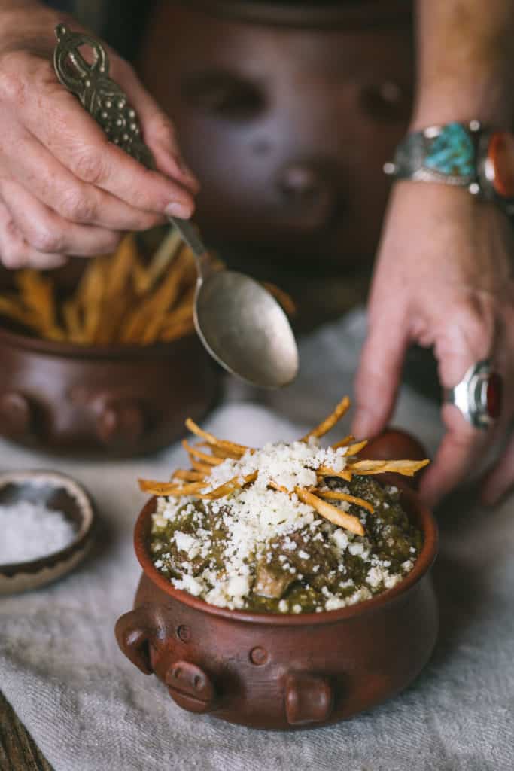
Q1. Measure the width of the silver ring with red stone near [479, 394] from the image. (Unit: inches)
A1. 1.0 inches

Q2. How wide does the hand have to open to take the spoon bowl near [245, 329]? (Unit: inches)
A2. 1.5 inches

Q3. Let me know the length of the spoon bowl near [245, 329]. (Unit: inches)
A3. 2.5 inches

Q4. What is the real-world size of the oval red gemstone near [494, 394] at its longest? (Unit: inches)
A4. 0.8 inches

